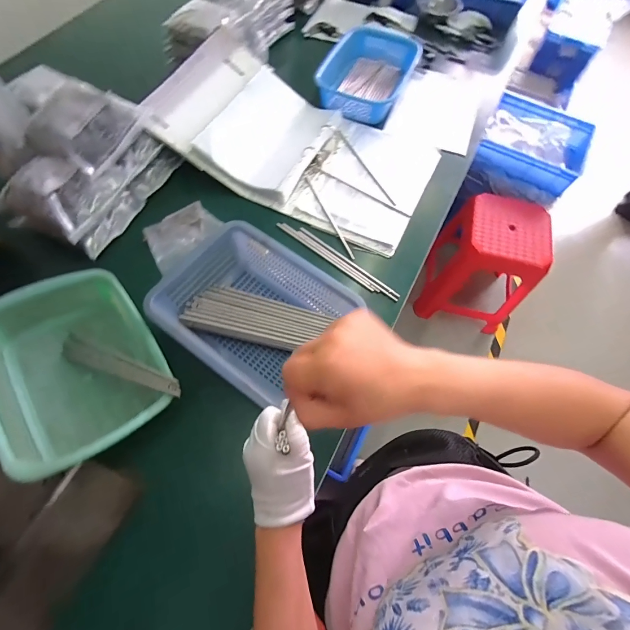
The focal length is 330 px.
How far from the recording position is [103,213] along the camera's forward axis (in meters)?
0.633

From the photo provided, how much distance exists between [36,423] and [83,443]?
8.4cm

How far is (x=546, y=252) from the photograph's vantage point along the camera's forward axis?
101.3 centimetres

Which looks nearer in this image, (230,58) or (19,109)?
(19,109)

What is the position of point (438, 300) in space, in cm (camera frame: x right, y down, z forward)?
(47.1, -5.7, 125.8)

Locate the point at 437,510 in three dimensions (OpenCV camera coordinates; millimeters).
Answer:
(120, 192, 325)

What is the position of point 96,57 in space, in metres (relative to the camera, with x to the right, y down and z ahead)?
(-0.574, -0.675, 0.870)

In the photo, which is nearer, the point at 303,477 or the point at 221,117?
the point at 303,477

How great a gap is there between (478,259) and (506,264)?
7.9cm

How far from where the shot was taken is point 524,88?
1.781m

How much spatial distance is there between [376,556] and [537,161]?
1261 millimetres

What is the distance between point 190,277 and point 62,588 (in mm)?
457

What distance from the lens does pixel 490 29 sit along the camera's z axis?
37.44 inches

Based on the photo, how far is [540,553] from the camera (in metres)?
0.199

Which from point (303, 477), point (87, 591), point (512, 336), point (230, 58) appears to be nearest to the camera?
point (303, 477)

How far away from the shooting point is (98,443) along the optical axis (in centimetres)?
44.5

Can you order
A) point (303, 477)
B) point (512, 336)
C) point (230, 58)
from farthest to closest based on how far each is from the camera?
point (512, 336) → point (230, 58) → point (303, 477)

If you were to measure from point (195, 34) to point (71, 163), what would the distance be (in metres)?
0.452

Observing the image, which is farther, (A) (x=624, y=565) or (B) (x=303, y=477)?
(B) (x=303, y=477)

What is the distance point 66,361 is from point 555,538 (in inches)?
26.41

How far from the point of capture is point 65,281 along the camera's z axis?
1.809 feet

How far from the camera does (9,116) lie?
24.38 inches

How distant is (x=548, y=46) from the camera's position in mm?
1600
